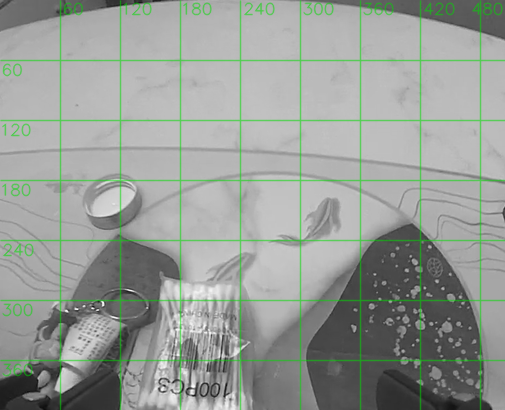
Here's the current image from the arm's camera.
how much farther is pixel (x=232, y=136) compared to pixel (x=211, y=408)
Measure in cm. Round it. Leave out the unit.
15

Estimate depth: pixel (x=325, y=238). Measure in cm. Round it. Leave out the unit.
25

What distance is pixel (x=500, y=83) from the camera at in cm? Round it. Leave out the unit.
38

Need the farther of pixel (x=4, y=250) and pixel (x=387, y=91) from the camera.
pixel (x=387, y=91)

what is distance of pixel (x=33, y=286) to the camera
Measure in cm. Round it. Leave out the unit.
24

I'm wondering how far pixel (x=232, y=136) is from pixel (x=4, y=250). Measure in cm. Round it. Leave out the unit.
19

